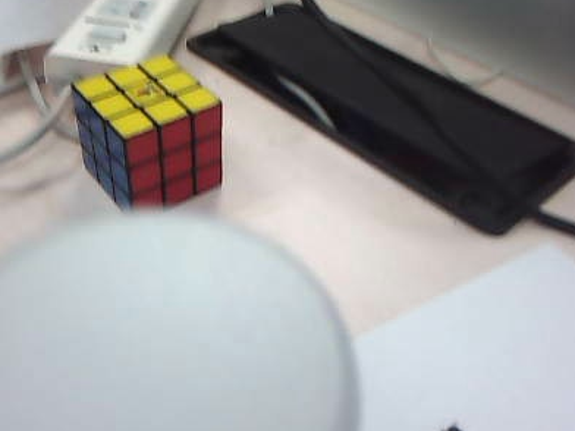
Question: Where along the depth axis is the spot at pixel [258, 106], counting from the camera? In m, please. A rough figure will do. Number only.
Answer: 0.43

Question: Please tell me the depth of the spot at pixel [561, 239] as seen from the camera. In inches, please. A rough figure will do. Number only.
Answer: 14

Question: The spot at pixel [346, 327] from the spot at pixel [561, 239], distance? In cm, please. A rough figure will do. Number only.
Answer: 13

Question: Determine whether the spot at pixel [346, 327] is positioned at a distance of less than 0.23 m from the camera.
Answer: no

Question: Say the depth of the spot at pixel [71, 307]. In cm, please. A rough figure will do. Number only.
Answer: 6

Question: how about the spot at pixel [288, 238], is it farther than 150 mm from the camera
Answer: yes

